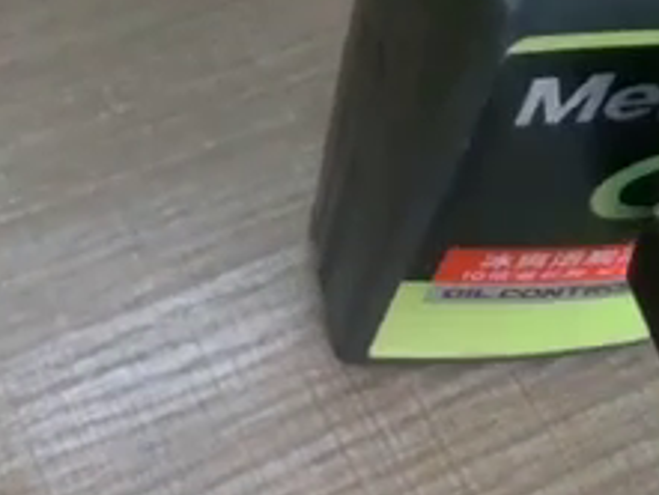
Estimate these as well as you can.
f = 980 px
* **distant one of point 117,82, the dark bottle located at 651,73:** Point 117,82.
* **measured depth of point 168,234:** 0.191 m.
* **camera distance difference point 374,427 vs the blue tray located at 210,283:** Not in frame.
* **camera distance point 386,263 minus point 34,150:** -0.057 m.
